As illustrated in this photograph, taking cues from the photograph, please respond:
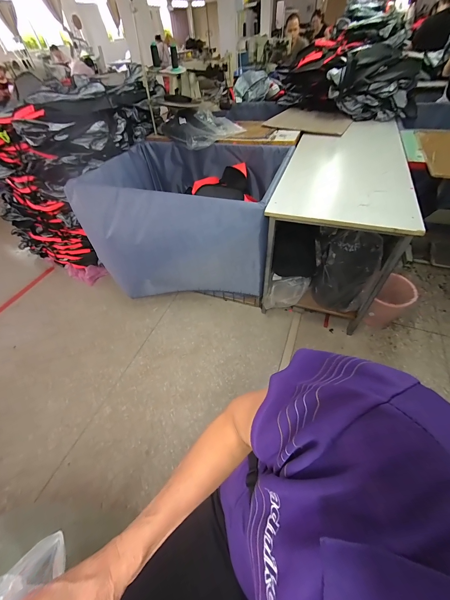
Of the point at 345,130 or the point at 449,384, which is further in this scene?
the point at 345,130

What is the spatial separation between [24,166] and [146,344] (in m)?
1.363

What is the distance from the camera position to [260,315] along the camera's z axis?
153.6cm

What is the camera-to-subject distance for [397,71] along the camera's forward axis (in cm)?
145.3

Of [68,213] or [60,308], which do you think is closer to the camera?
[68,213]

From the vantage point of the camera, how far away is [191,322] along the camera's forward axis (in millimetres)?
1554

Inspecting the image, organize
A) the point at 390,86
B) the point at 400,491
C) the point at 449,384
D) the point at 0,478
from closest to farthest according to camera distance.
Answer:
the point at 400,491 < the point at 0,478 < the point at 449,384 < the point at 390,86

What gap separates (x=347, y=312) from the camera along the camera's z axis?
128.7 cm

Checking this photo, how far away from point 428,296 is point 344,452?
6.084 ft

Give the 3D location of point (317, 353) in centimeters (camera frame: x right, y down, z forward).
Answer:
(10.0, 5.9, 25.3)

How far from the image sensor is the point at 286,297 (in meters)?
1.389

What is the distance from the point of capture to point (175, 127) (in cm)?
155.7

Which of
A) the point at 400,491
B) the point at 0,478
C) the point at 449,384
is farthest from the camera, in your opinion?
the point at 449,384

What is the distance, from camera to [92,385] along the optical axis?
1.299 metres

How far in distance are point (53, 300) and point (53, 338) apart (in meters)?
0.342

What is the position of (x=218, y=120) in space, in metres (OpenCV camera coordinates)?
(-0.043, -1.284, 1.668)

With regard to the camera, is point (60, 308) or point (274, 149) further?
point (60, 308)

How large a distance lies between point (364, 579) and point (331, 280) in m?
1.206

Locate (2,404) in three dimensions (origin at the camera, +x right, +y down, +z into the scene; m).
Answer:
(-1.224, 0.575, 1.285)

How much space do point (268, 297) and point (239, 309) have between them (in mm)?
263

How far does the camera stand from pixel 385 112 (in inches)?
61.43

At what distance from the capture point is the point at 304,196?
1.214 m

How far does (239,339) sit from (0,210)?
2.048m
